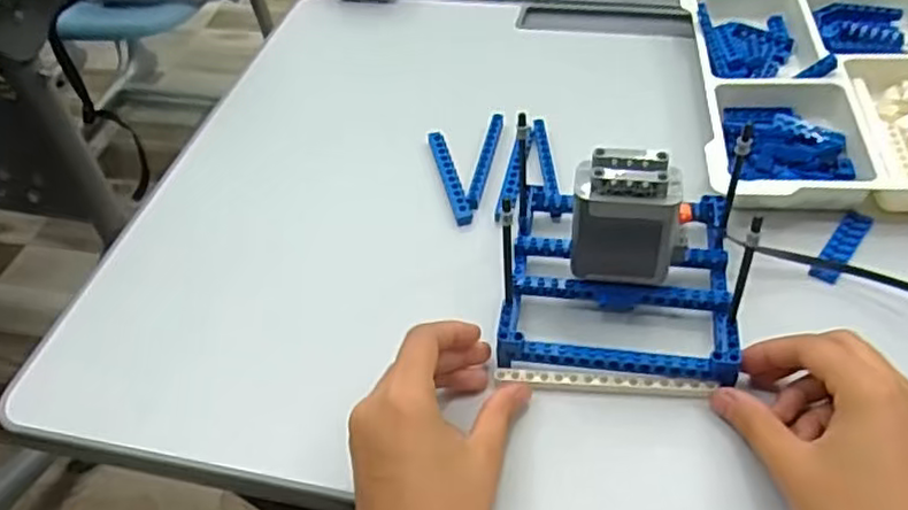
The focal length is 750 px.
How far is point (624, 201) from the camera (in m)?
0.37
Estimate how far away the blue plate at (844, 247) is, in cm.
46.1
